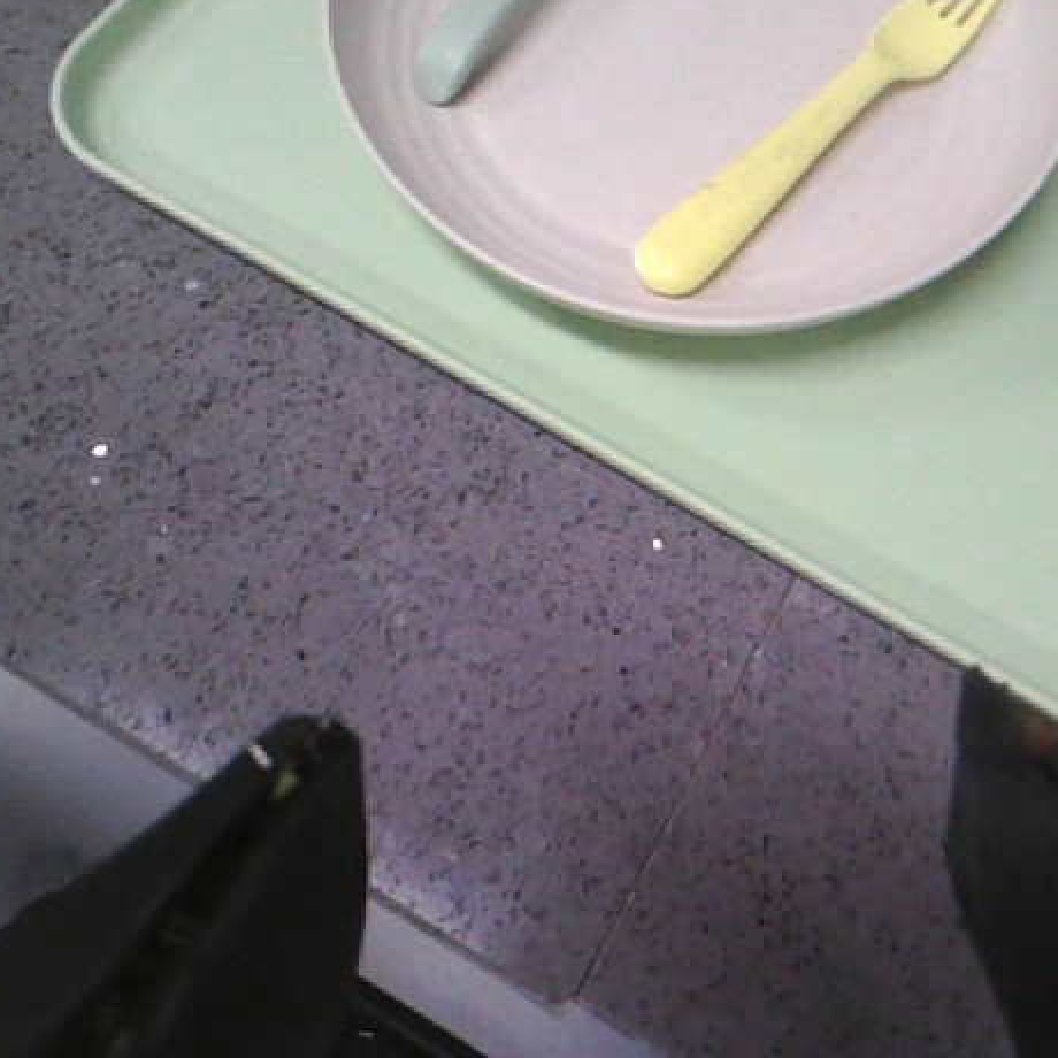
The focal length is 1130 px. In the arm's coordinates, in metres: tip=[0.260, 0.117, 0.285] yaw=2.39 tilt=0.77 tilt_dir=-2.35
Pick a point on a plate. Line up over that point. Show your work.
Plate: pixel (658, 63)
Going straight down, the gripper lands at: (639, 895)
Offset right in the picture ~ 0.013 m
Offset up in the picture ~ 0.246 m
Picture right, in the arm's axes = (cos(yaw), sin(yaw)) = (cos(2.39), sin(2.39)) = (-0.731, 0.683)
Picture up, in the arm's axes = (-sin(yaw), cos(yaw)) = (-0.683, -0.731)
Move = offset right * picture right + offset up * picture up = 0.013 * (-0.731, 0.683) + 0.246 * (-0.683, -0.731) = (-0.178, -0.171) m
New position = tip + move = (0.260, 0.117) + (-0.178, -0.171) = (0.082, -0.054) m
Distance to move = sqrt((-0.178)**2 + (-0.171)**2) = 0.247 m
Lined up before the move (within 0.02 m)? 0.247 >= 0.02, so no
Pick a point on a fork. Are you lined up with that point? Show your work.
Fork: pixel (934, 24)
Going straight down, the gripper lands at: (639, 895)
Offset right in the picture ~ 0.101 m
Offset up in the picture ~ 0.258 m
Picture right, in the arm's axes = (cos(yaw), sin(yaw)) = (cos(2.39), sin(2.39)) = (-0.731, 0.683)
Picture up, in the arm's axes = (-sin(yaw), cos(yaw)) = (-0.683, -0.731)
Move = offset right * picture right + offset up * picture up = 0.101 * (-0.731, 0.683) + 0.258 * (-0.683, -0.731) = (-0.250, -0.120) m
New position = tip + move = (0.260, 0.117) + (-0.250, -0.120) = (0.010, -0.003) m
Distance to move = sqrt((-0.250)**2 + (-0.120)**2) = 0.277 m
Lined up (within 0.02 m)? 0.277 >= 0.02, so no
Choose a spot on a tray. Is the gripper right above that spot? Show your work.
Tray: pixel (1056, 461)
Going straight down, the gripper lands at: (639, 895)
Offset right in the picture ~ 0.118 m
Offset up in the picture ~ 0.111 m
Picture right, in the arm's axes = (cos(yaw), sin(yaw)) = (cos(2.39), sin(2.39)) = (-0.731, 0.683)
Picture up, in the arm's axes = (-sin(yaw), cos(yaw)) = (-0.683, -0.731)
Move = offset right * picture right + offset up * picture up = 0.118 * (-0.731, 0.683) + 0.111 * (-0.683, -0.731) = (-0.162, -0.001) m
New position = tip + move = (0.260, 0.117) + (-0.162, -0.001) = (0.098, 0.116) m
Distance to move = sqrt((-0.162)**2 + (-0.001)**2) = 0.162 m
Lined up (within 0.02 m)? 0.162 >= 0.02, so no
